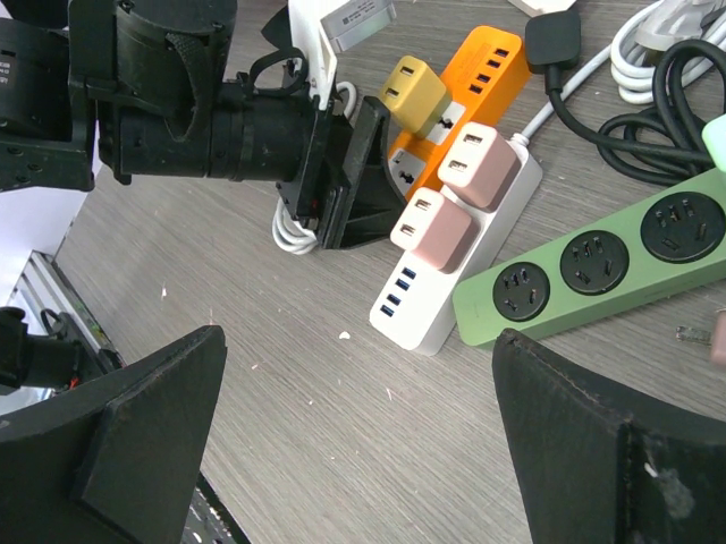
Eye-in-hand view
For a person standing where the camera is and facing the same way, which hand, left or right, is nearer to the orange power strip?
right
Should the gripper head left in the camera's view if it wants to get sideways closer to the orange power strip?
no
